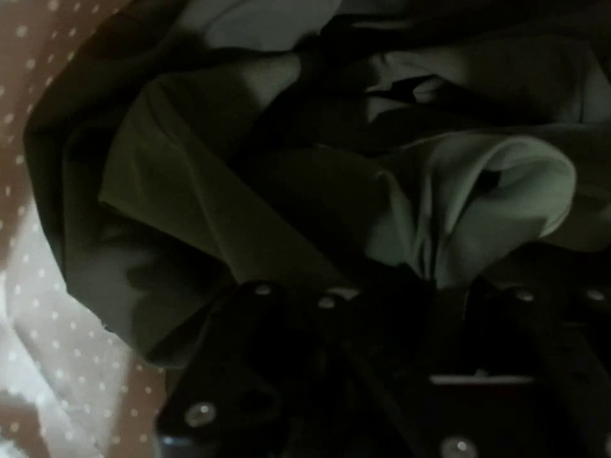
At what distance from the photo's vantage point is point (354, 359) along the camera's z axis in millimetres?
93

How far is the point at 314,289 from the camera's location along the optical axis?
0.14 m

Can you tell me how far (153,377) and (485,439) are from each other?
280mm

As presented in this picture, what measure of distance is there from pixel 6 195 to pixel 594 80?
10.77 inches

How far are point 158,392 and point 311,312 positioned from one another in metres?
0.23

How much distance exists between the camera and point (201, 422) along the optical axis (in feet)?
0.27

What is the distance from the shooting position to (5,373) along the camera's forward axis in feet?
0.74

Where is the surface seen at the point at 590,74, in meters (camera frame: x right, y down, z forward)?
(0.136, -0.074, 0.212)

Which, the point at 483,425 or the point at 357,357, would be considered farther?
the point at 357,357

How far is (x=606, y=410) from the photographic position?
0.07 m

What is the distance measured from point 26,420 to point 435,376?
21.4cm

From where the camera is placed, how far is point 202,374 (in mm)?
94

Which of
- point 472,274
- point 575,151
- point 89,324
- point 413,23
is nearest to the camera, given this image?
point 472,274

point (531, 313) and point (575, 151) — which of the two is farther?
point (575, 151)

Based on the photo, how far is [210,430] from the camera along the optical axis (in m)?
0.08

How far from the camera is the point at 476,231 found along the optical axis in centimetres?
13.8

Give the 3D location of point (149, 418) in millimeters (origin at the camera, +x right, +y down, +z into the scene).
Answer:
(-95, 116, 296)

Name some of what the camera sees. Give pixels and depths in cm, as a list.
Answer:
- dark olive-green cloth (501, 203): 13.9 cm
